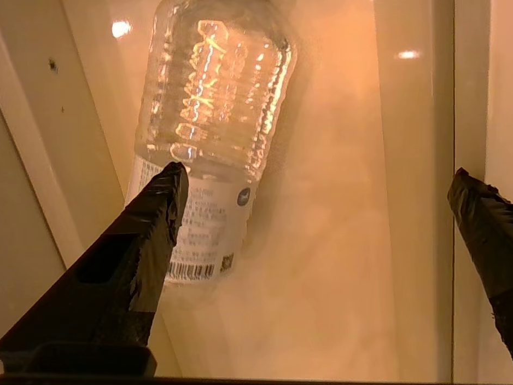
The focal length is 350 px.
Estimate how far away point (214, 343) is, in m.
0.282
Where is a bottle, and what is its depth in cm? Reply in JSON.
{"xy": [220, 63], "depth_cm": 17.0}
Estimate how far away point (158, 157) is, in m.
0.169
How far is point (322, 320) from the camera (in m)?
0.289
